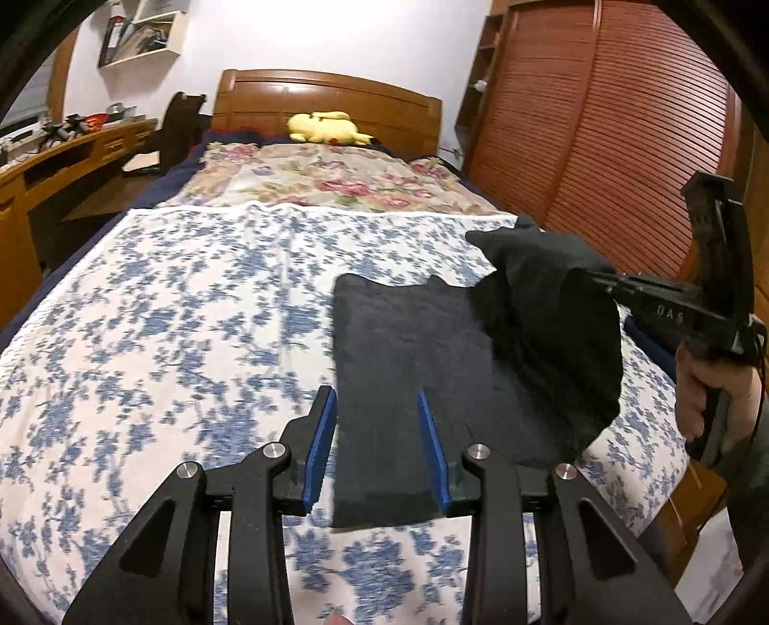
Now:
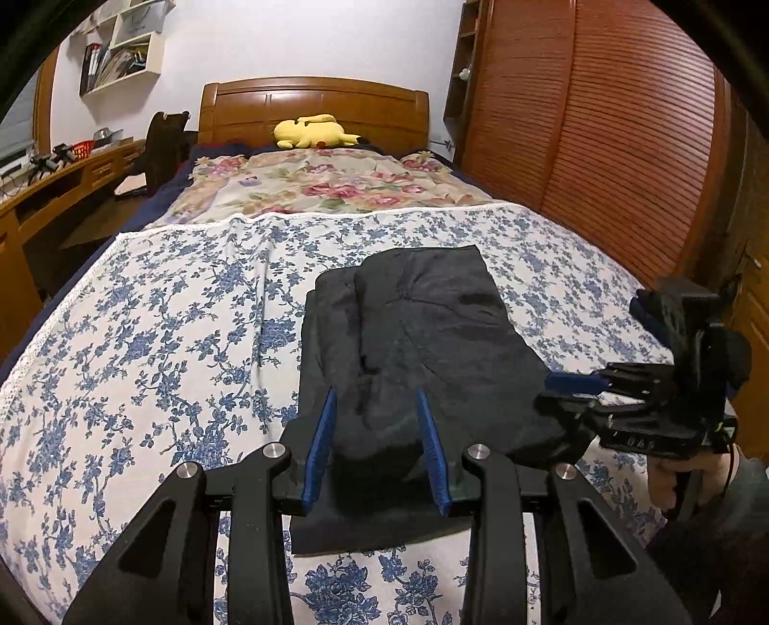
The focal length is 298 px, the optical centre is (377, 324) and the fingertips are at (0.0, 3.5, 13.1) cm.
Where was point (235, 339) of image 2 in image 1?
[260, 322]
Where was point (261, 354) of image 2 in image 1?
[287, 338]
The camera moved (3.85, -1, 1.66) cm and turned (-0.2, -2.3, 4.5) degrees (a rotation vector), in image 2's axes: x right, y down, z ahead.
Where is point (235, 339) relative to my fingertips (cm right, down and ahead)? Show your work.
In image 1: (260, 322)
Lens distortion: too large to triangulate
Depth by eye ≈ 29.4 cm
Right of the camera ≈ -15.2 cm
Down from the camera ≈ 1.6 cm
From the fingertips = (right, down, depth) − fingertips = (-15.2, 1.6, 29.4) − (0.0, 3.5, 13.1) = (-15.2, -1.9, 16.3) cm
Would the fingertips close on that exact spot? no
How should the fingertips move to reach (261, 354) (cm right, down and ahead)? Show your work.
In image 1: (287, 338)
Lens distortion: too large to triangulate
Depth by eye ≈ 28.3 cm
Right of the camera ≈ -11.7 cm
Down from the camera ≈ 3.0 cm
From the fingertips = (right, down, depth) − fingertips = (-11.7, 3.0, 28.3) − (0.0, 3.5, 13.1) = (-11.7, -0.5, 15.2) cm
Would the fingertips close on that exact spot? no
